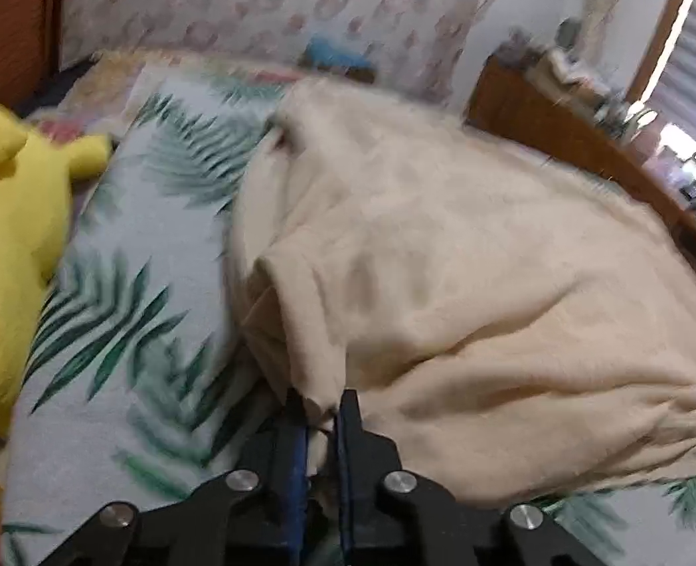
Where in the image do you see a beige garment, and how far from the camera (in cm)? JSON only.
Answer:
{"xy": [475, 279], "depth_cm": 19.1}

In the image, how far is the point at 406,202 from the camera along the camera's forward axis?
223mm

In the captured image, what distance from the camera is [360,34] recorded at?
1.821m

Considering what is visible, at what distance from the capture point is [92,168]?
0.476 m

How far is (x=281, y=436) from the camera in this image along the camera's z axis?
3.63 inches

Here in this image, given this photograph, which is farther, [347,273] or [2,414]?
[2,414]

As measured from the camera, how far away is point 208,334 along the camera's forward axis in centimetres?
14.4

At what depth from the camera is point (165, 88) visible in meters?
0.301

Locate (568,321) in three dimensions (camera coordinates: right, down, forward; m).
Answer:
(0.127, 0.021, 0.210)

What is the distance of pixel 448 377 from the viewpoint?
14.5 cm

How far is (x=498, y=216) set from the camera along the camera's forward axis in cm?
26.6

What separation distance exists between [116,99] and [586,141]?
1.708 m

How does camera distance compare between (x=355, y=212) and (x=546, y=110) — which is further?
(x=546, y=110)

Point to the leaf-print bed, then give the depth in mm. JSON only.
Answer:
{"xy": [129, 385], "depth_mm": 120}

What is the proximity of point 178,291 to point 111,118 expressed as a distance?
736 mm

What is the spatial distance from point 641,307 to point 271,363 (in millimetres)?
288

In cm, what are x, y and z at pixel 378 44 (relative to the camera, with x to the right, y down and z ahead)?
(17.1, -124.1, 186.6)

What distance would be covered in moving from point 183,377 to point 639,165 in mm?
1691

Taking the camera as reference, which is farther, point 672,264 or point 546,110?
point 546,110
